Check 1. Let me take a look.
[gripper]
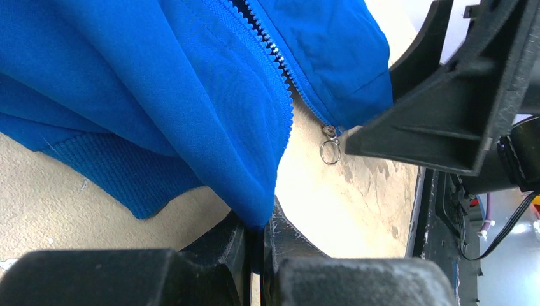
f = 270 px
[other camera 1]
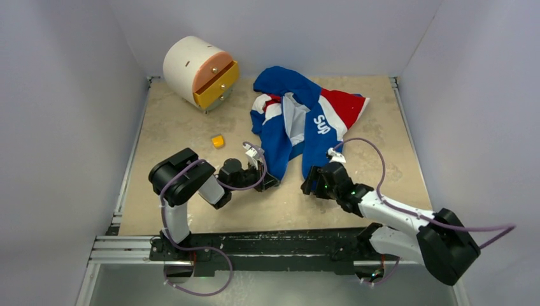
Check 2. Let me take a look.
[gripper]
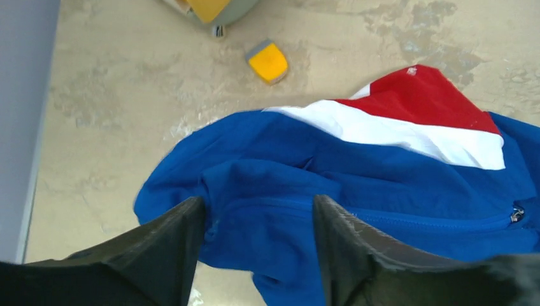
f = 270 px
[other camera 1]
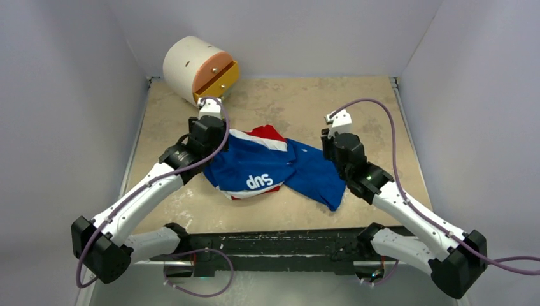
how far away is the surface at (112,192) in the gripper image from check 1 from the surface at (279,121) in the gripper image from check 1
7.9 cm
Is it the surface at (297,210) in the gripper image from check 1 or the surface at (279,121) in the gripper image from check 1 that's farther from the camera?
the surface at (297,210) in the gripper image from check 1
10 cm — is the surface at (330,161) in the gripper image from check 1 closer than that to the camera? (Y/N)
N
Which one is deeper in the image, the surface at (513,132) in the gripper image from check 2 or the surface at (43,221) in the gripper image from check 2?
the surface at (43,221) in the gripper image from check 2
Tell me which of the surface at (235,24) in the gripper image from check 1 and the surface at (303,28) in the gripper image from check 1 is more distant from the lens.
the surface at (303,28) in the gripper image from check 1
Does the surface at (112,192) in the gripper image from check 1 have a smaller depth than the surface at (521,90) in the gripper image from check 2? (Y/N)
Y
